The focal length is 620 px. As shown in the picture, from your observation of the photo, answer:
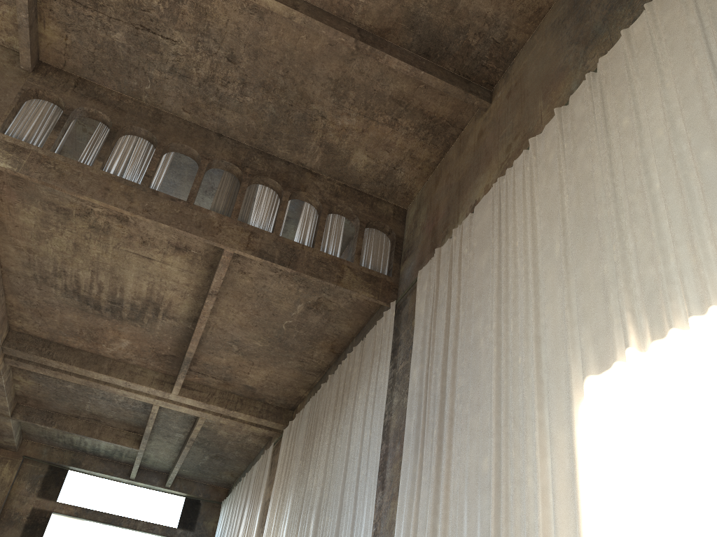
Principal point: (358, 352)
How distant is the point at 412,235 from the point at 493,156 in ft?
10.2

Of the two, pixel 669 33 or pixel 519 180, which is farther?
pixel 519 180

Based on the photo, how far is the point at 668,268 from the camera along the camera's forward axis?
5.44 metres

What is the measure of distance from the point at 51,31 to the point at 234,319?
6.76 meters

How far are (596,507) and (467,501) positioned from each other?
2245 mm

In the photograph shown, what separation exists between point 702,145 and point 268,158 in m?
9.43

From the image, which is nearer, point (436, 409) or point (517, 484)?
point (517, 484)

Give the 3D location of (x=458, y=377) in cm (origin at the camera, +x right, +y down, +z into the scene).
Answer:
(140, 37, 860)

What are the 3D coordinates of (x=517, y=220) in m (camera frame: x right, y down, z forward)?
(2.18, -1.80, 8.46)

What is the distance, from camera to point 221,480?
25.3 meters

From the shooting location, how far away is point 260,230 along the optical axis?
40.0 ft

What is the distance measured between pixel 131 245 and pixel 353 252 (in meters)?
4.66

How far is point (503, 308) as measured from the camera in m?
7.94

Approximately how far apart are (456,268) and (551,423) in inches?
162

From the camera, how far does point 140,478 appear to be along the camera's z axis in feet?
82.2

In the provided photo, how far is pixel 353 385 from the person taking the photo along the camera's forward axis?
13.2 m

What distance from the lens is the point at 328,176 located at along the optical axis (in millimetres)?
13562

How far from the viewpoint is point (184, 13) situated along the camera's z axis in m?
10.8

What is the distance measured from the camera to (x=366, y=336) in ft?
44.1

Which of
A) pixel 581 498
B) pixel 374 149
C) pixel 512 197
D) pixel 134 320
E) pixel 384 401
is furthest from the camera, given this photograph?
pixel 134 320

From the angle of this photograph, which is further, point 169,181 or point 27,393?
point 27,393

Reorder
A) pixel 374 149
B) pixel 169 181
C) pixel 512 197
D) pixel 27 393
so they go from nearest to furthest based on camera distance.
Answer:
pixel 512 197 → pixel 374 149 → pixel 169 181 → pixel 27 393

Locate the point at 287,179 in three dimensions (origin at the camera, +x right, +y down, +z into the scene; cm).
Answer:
(-151, -367, 1308)
